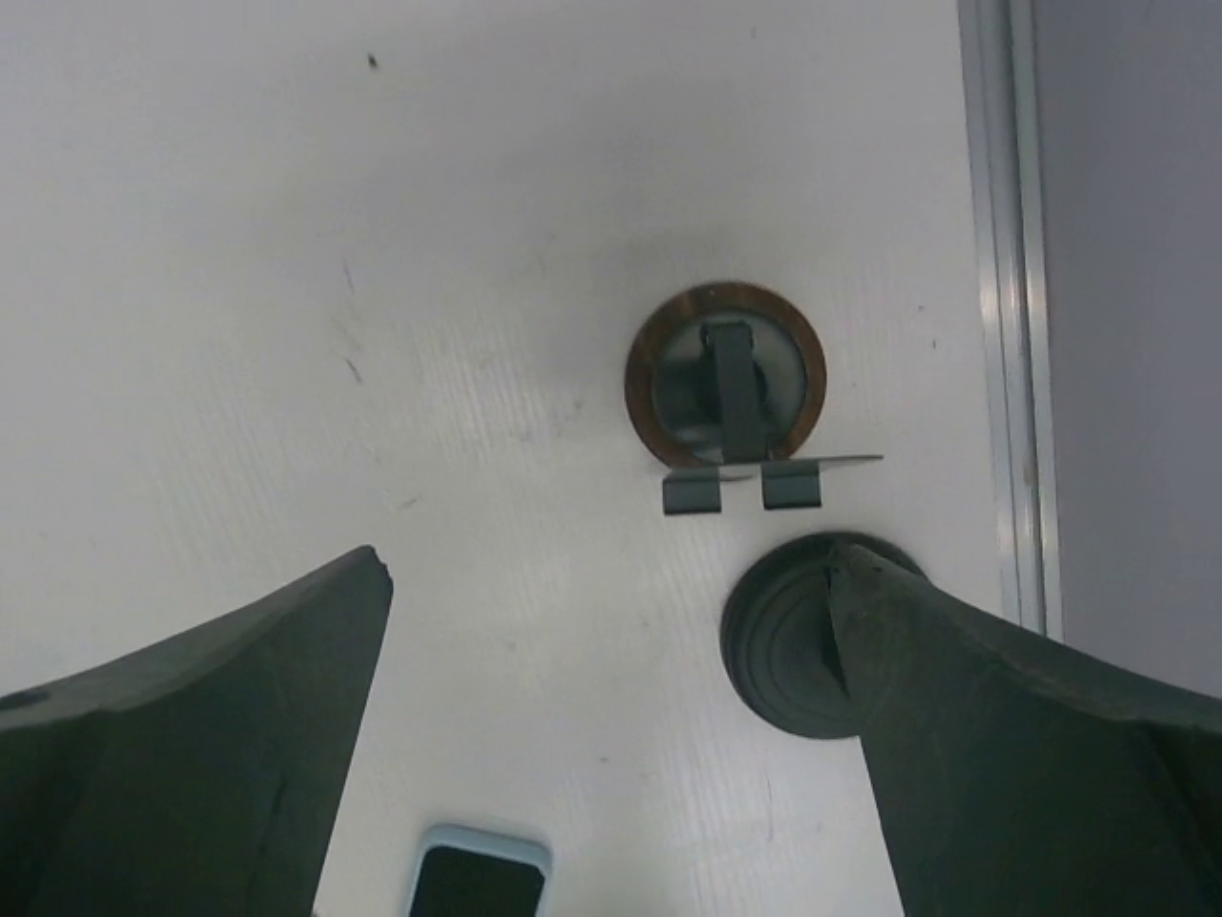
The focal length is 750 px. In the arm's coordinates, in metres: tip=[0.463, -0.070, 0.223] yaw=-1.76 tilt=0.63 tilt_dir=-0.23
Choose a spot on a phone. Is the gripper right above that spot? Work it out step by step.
Phone: pixel (472, 874)
Going straight down, the gripper lands at: (597, 396)
Gap right in the image ≈ -0.072 m
Gap up in the image ≈ -0.266 m
Image right, in the arm's axes = (cos(yaw), sin(yaw)) = (cos(-1.76), sin(-1.76)) = (-0.188, -0.982)
Image up, in the arm's axes = (-sin(yaw), cos(yaw)) = (0.982, -0.188)
Move = gap right × image right + gap up × image up = -0.072 × (-0.188, -0.982) + (-0.266) × (0.982, -0.188) = (-0.248, 0.121) m
Goal = tip + move = (0.463, -0.070) + (-0.248, 0.121) = (0.215, 0.051) m
Distance to move = √((-0.248)² + 0.121²) = 0.276 m
Lined up (within 0.02 m)? 0.276 ≥ 0.02, so no
